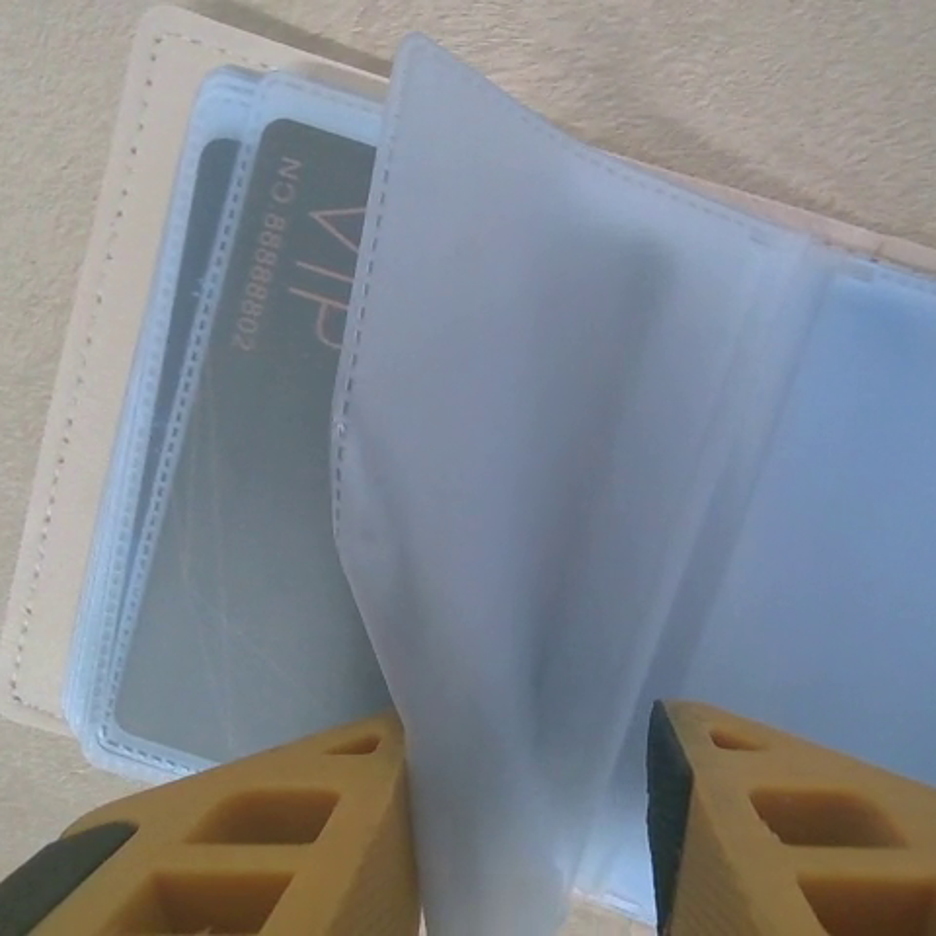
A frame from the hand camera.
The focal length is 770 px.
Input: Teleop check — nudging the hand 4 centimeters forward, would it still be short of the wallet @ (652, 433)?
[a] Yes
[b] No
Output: [b] No
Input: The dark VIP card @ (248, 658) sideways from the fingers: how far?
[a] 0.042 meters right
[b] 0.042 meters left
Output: [b] 0.042 meters left
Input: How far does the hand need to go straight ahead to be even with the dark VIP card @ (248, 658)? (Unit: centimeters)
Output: 1.5 centimeters
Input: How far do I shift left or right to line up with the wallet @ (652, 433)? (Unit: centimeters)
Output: 1.4 centimeters right
